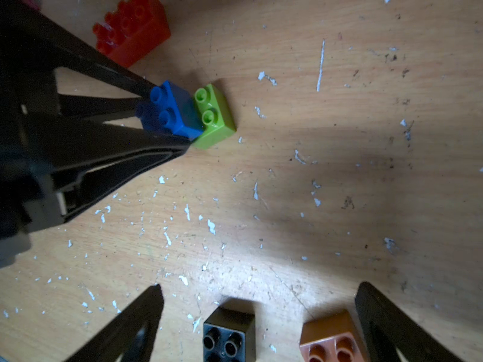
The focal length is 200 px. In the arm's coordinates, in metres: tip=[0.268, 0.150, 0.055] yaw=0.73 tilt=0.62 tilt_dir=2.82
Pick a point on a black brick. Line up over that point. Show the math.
Black brick: at (228, 335)
Where the gripper would land: (277, 262)
Offset right in the picture ≈ -0.029 m
Offset up in the picture ≈ -0.043 m
Picture right, in the arm's axes = (cos(yaw), sin(yaw)) = (cos(0.73), sin(0.73)) = (0.745, 0.667)
Picture up, in the arm's axes = (-sin(yaw), cos(yaw)) = (-0.667, 0.745)
Move = offset right * picture right + offset up * picture up = -0.029 * (0.745, 0.667) + (-0.043) * (-0.667, 0.745) = (0.007, -0.051) m
Target = tip + move = (0.268, 0.150) + (0.007, -0.051) = (0.275, 0.099) m
Length of the move = sqrt(0.007^2 + (-0.051)^2) = 0.051 m
Lined up already (within 0.02 m)? 0.051 >= 0.02, so no
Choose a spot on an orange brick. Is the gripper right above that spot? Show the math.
Orange brick: at (330, 342)
Where the gripper would land: (277, 262)
Offset right in the picture ≈ 0.033 m
Offset up in the picture ≈ -0.032 m
Picture right, in the arm's axes = (cos(yaw), sin(yaw)) = (cos(0.73), sin(0.73)) = (0.745, 0.667)
Picture up, in the arm's axes = (-sin(yaw), cos(yaw)) = (-0.667, 0.745)
Move = offset right * picture right + offset up * picture up = 0.033 * (0.745, 0.667) + (-0.032) * (-0.667, 0.745) = (0.046, -0.002) m
Target = tip + move = (0.268, 0.150) + (0.046, -0.002) = (0.314, 0.148) m
Length of the move = sqrt(0.046^2 + (-0.002)^2) = 0.046 m
Lined up (within 0.02 m)? 0.046 >= 0.02, so no
